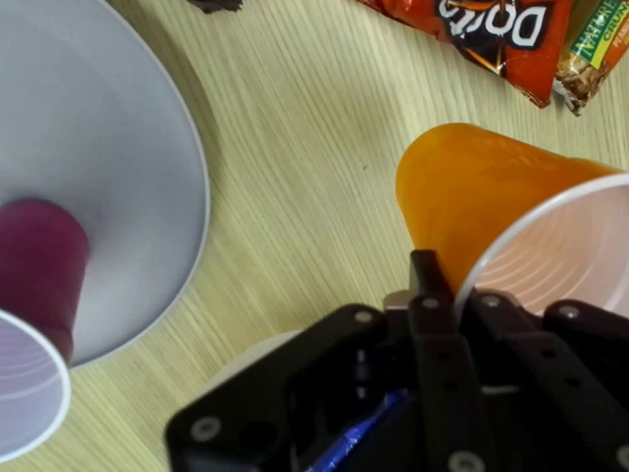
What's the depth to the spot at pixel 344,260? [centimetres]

34.6 centimeters

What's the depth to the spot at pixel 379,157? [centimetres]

31.5 centimeters

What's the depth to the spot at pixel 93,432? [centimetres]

37.9 centimeters

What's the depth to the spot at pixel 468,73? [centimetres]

29.9 centimeters

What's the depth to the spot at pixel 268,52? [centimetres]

27.7 centimeters

